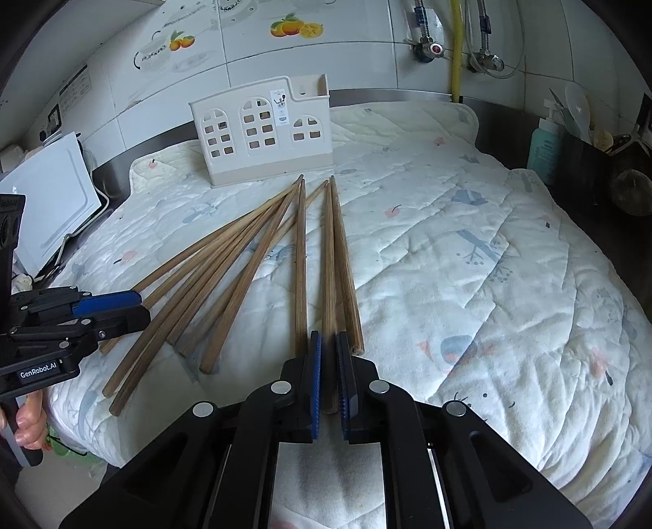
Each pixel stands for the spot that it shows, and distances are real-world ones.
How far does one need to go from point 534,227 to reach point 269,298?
0.254 m

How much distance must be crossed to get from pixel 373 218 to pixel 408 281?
8.3cm

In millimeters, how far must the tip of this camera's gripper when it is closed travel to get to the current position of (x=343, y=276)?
49

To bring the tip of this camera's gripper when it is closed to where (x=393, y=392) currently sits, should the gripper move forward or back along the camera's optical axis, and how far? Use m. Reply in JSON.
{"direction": "back", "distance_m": 0.053}

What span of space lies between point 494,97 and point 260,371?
2.103ft

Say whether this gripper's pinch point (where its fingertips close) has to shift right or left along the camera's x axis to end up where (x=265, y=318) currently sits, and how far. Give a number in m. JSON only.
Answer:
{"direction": "left", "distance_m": 0.037}

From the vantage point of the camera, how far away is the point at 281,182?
309 mm

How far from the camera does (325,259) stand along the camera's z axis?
17.6cm

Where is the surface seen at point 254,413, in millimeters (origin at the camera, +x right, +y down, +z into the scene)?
(-21, 42, 66)

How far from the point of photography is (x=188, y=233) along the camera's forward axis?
24.1 cm

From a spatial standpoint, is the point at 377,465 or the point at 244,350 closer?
the point at 377,465

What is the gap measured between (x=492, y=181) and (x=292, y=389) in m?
0.340

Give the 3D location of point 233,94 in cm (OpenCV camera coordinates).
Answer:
(-11.9, -23.8, 24.6)

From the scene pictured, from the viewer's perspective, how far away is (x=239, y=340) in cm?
13.4

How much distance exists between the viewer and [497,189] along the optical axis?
9.59 inches

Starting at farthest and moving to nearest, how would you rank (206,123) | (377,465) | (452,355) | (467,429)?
(206,123), (452,355), (377,465), (467,429)

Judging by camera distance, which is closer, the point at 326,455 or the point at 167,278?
the point at 326,455

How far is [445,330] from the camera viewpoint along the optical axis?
0.123 metres

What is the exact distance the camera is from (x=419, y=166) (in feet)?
1.029

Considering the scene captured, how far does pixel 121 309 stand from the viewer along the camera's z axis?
0.124 meters

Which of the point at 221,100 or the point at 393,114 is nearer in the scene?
the point at 221,100

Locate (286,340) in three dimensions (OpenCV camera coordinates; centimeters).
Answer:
(-2.1, 3.4, 13.1)

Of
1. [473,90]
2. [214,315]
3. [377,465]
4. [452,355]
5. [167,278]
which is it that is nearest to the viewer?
[377,465]

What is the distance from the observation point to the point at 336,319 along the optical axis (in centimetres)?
13.9

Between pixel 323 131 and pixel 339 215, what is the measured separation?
167mm

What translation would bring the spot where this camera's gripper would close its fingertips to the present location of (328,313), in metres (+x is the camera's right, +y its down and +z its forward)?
(0.001, -0.016, 0.011)

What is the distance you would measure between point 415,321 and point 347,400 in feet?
0.234
